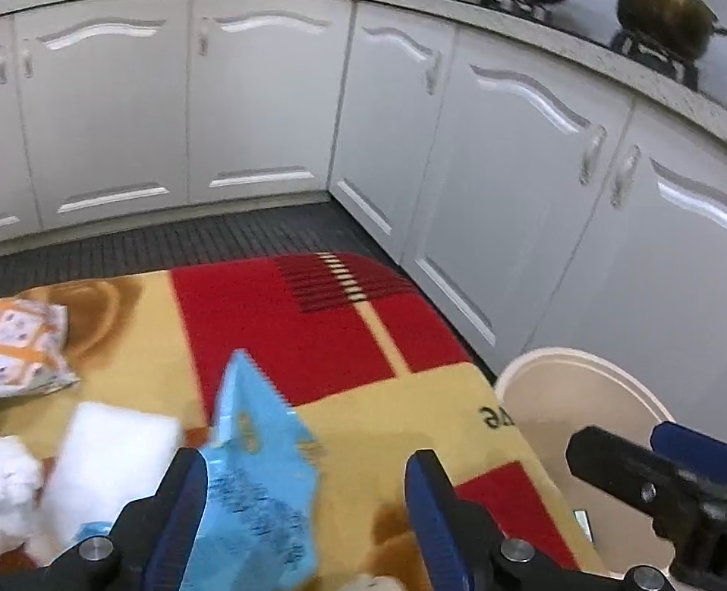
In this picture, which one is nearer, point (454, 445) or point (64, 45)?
point (454, 445)

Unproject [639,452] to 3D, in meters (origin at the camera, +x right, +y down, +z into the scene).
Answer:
(0.090, 0.046, 0.125)

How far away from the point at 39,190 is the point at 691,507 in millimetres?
1407

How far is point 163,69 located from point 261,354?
107.2cm

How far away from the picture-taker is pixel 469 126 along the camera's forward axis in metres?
0.931

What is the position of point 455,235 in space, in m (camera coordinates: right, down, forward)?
(0.210, -0.138, 1.046)

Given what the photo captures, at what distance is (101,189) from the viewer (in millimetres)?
1153

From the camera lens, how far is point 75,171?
1.075 meters

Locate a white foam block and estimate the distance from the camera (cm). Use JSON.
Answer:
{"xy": [111, 469], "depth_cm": 17.8}

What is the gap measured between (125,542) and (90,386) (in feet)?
0.696

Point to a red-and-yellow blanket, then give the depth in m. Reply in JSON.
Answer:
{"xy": [372, 378], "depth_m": 0.295}

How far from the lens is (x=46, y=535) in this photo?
0.145m

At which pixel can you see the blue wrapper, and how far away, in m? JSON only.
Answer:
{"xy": [255, 499], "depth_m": 0.170}

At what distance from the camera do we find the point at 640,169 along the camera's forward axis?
615mm

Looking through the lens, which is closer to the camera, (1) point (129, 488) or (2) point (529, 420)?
(1) point (129, 488)

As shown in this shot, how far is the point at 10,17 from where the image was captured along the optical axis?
0.724 m

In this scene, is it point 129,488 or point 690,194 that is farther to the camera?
point 690,194

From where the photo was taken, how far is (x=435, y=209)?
1.088 m

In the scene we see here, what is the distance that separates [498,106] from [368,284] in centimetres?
65.2

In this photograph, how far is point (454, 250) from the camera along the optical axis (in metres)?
1.059
